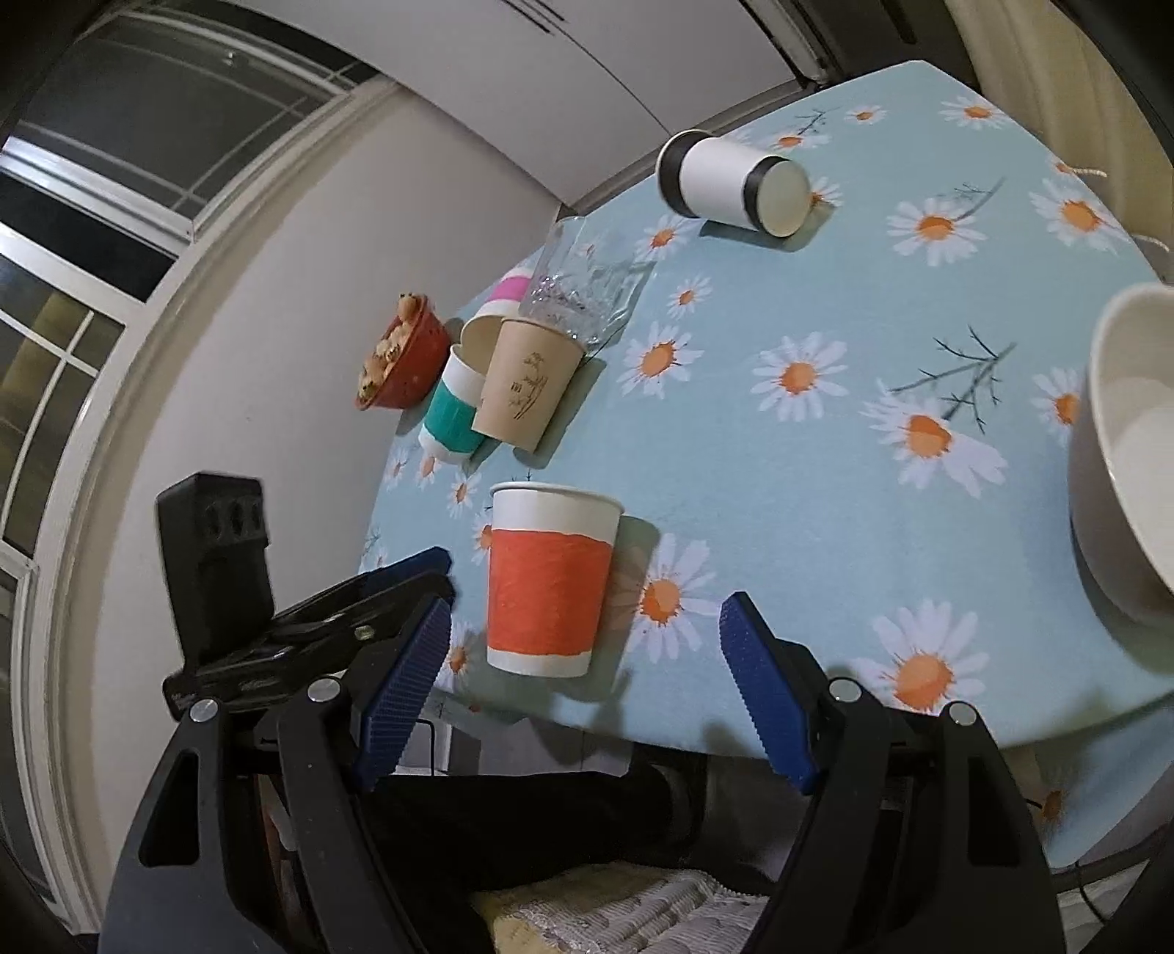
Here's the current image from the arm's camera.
**Question:** Which is nearer in depth, the tan cup at (536, 359) or the orange-banded cup at (552, 534)?
**Answer:** orange-banded cup

**Question:** The orange-banded cup at (552, 534) width (mm)? Leave out the unit.
**Answer:** 57

**Question:** How wide should I open the fingers to get around the tan cup at (536, 359) (mm)? Leave out the unit.
**Answer:** 56

